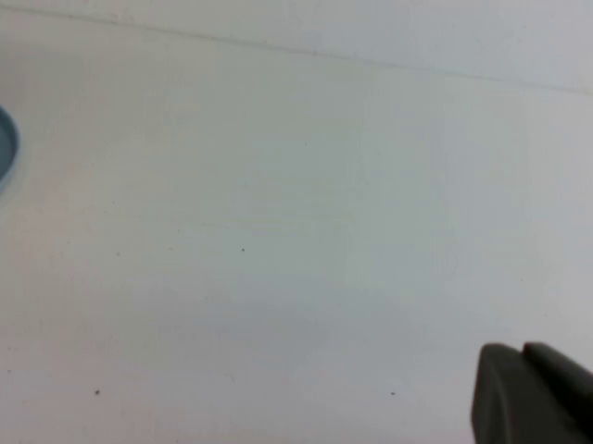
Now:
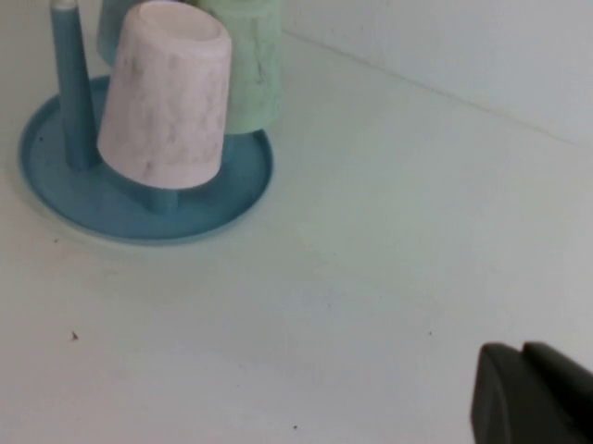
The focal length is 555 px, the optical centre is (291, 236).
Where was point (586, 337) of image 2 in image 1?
[405, 210]
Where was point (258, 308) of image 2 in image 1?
[32, 280]
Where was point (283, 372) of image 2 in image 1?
[79, 339]
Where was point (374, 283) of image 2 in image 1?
[175, 218]
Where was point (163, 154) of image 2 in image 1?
out of view
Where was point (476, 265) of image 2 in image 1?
[281, 175]
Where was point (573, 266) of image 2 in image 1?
[374, 154]
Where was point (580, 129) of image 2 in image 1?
[347, 38]
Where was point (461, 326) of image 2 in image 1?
[281, 234]
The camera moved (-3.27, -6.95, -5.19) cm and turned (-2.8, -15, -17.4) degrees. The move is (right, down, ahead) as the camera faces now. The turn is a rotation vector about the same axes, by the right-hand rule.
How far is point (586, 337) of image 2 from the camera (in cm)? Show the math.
Same point in image 1: (405, 210)
Lens distortion: small
Without the rotation = (405, 210) rotated by (2.8, 15, 17.4) degrees = (574, 241)
Disparity in y = 241 - 337 = -96 px
Pixels from centre = 241 - 236 = 5 px
Depth = (focal length * move down - pixels from centre * move ahead) / disparity = (555 * (-6.95) - 5 * (-5.19)) / (-96) = (-3857.25 - (-25.95)) / (-96) = -3831.3 / (-96) = 39.9 cm
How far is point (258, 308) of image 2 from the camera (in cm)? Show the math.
Same point in image 1: (32, 280)
Lens distortion: small
Without the rotation = (32, 280) rotated by (2.8, 15, 17.4) degrees = (194, 198)
Disparity in y = 198 - 308 = -110 px
Pixels from centre = 198 - 236 = -38 px
Depth = (focal length * move down - pixels from centre * move ahead) / disparity = (555 * (-6.95) - (-38) * (-5.19)) / (-110) = (-3857.25 - 197.22) / (-110) = -4054.47 / (-110) = 36.9 cm
